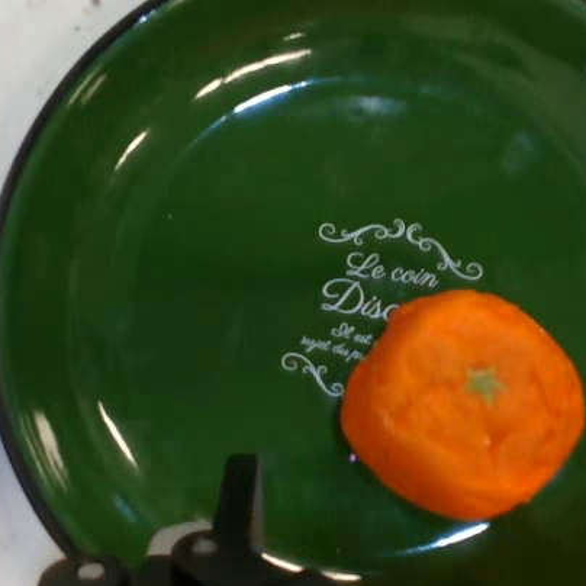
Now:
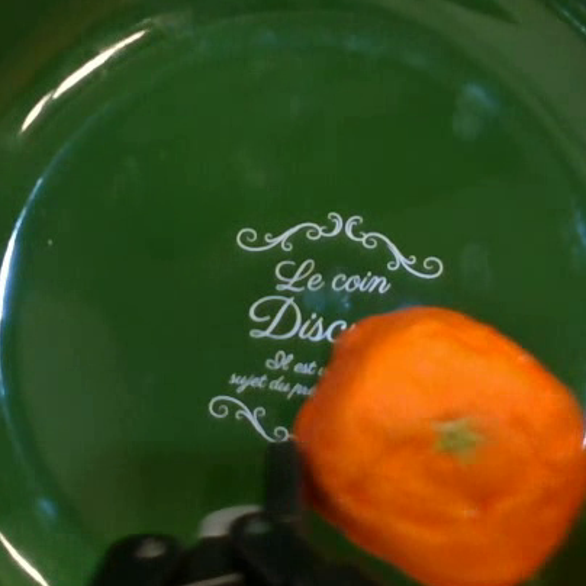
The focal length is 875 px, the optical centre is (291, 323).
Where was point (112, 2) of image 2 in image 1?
[245, 37]
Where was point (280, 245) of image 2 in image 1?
[353, 240]
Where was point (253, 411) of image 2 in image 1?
[317, 368]
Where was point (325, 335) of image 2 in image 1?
[382, 314]
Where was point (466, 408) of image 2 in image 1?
[494, 361]
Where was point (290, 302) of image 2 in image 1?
[356, 285]
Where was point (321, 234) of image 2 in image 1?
[386, 234]
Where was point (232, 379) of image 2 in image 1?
[303, 340]
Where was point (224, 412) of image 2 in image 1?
[293, 366]
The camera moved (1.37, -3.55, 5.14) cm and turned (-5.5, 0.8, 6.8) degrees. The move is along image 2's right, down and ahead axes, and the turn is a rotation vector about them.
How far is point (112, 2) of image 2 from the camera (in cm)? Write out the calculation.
Same point in image 1: (245, 37)
Lens distortion: small
Corrected for the turn = (245, 37) rotated by (5.5, -0.8, -6.8) degrees = (191, -51)
Shift in x = 191 − 112 = 79 px
Pixels from centre = 191 − 291 = -100 px
Depth = (focal length × move right − pixels from centre × move ahead) / shift = (875 × 1.37 − (-100) × 5.14) / 79 = (1198.75 − (-514)) / 79 = 1712.75 / 79 = 21.7 cm
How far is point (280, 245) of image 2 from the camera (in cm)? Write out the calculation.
Same point in image 1: (353, 240)
Lens distortion: small
Corrected for the turn = (353, 240) rotated by (5.5, -0.8, -6.8) degrees = (326, 148)
Shift in y = 148 − 245 = -97 px
Pixels from centre = 148 − 323 = -175 px
Depth = (focal length × move down − pixels from centre × move ahead) / shift = (875 × (-3.55) − (-175) × 5.14) / (-97) = (-3106.25 − (-899.5)) / (-97) = -2206.75 / (-97) = 22.8 cm
